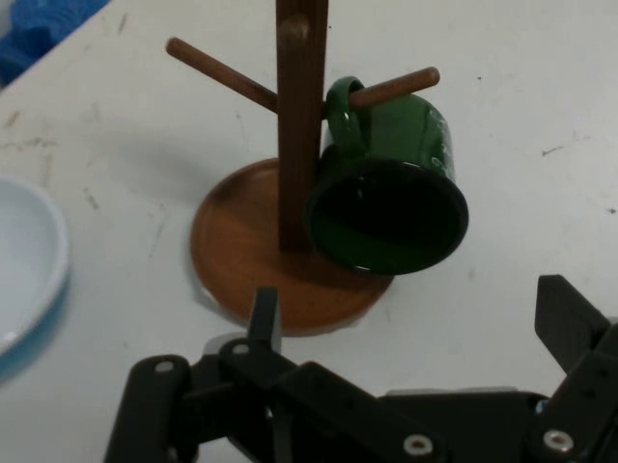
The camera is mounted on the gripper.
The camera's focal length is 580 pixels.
Point to the green mug, then give the depth in inches. Answer missing if you can't see it.
<391, 188>, 15 in
does point <602, 143> sit closer to the lens than point <474, 261> does
No
From where this photo was taken, how far away is point <472, 262>? Tell me briefly.
Approximately 17 in.
